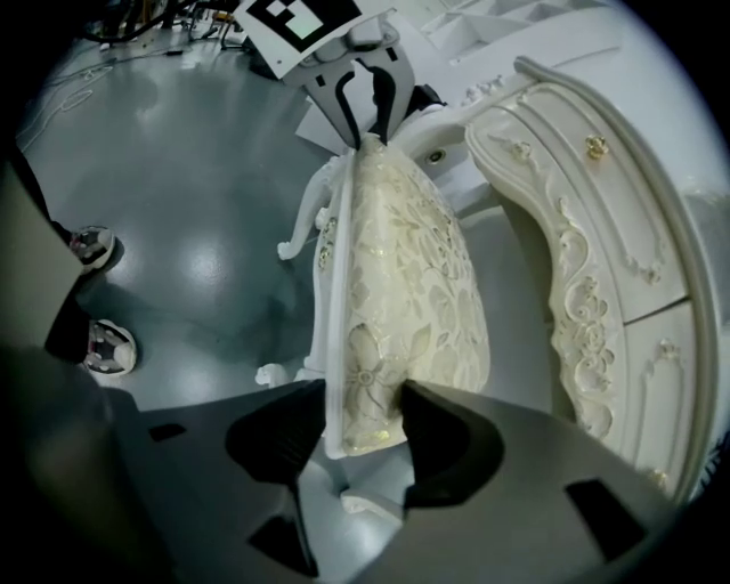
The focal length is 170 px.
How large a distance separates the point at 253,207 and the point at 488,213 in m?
0.827

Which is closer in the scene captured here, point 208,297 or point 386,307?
point 386,307

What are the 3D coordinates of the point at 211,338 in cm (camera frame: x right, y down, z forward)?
(-37.4, 10.5, 31.9)

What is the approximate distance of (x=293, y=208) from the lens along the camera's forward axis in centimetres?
55.7

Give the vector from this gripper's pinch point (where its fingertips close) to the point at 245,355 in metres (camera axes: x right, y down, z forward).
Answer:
(-0.297, 0.099, 0.254)

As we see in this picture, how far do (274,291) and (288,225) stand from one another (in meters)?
0.239

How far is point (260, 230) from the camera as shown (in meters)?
0.463

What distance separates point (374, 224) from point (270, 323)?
43.1 cm

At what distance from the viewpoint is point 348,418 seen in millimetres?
81

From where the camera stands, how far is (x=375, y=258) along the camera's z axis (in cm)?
10.3

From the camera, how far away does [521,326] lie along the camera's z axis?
445 mm

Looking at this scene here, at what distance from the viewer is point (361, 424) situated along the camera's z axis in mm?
80

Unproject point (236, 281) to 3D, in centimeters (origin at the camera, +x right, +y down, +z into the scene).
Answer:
(-34.9, -3.4, 39.0)

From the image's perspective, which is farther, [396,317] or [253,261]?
[253,261]

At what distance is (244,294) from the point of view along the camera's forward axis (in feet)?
1.299

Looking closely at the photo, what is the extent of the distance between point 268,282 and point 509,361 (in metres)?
0.803

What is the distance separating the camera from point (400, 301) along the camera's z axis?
0.102m

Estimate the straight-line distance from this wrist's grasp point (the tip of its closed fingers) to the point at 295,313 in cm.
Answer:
42.2

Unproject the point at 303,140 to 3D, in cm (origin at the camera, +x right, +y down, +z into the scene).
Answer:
(-33.0, -79.0, 67.8)

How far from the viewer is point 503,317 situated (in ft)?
1.625

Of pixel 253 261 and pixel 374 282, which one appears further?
pixel 253 261

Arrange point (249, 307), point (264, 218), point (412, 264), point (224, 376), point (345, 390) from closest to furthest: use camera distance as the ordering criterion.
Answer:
point (345, 390) < point (412, 264) < point (224, 376) < point (249, 307) < point (264, 218)

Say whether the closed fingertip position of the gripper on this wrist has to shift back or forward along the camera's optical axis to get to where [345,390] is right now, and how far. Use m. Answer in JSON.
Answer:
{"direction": "back", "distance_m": 0.020}

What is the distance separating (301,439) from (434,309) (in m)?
0.109

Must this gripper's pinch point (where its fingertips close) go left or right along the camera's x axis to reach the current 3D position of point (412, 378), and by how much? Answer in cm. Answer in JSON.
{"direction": "right", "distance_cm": 3.4}

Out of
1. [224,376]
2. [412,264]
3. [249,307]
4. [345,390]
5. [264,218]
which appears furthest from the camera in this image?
[264,218]

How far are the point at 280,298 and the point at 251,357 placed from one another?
17.7 centimetres
